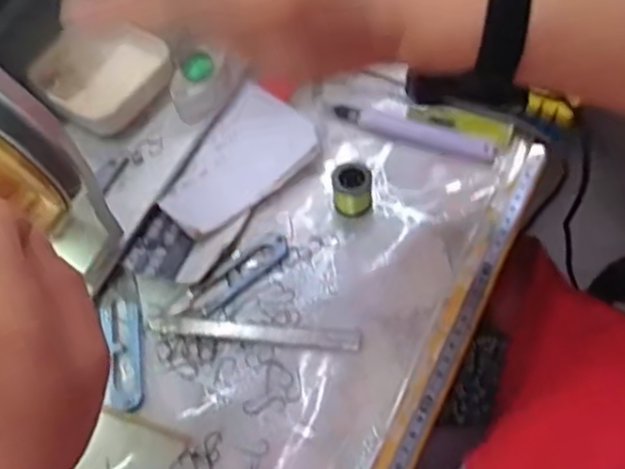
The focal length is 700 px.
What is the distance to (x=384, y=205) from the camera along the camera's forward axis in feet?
1.621

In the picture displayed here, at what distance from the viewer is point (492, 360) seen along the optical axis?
0.569 metres

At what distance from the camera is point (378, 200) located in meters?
0.495

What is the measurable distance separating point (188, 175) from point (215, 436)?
7.04 inches

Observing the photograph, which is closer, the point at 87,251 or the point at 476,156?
the point at 87,251

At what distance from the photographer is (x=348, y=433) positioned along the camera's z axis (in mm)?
425

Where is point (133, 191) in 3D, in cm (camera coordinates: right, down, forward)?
(-12.1, -3.0, 48.8)

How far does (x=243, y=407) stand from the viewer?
438mm

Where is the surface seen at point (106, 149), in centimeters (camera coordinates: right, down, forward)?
(-14.3, -5.9, 49.8)

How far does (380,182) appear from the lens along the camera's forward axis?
1.638 feet

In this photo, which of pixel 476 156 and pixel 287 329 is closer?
pixel 287 329

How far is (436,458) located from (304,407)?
0.134 meters

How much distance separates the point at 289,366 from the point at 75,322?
195 millimetres

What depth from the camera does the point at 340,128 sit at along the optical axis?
1.705 feet

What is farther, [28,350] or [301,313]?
[301,313]

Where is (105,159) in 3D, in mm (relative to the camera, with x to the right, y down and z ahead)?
(-141, -52, 490)

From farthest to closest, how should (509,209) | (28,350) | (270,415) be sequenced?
(509,209) > (270,415) > (28,350)

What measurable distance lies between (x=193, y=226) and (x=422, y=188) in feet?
0.531

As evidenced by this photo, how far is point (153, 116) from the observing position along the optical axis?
0.511 meters

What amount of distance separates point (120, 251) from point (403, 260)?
0.613 ft

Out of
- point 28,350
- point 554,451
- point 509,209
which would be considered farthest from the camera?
point 509,209

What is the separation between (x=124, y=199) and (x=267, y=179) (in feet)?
0.319

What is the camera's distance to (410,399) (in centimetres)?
43.0
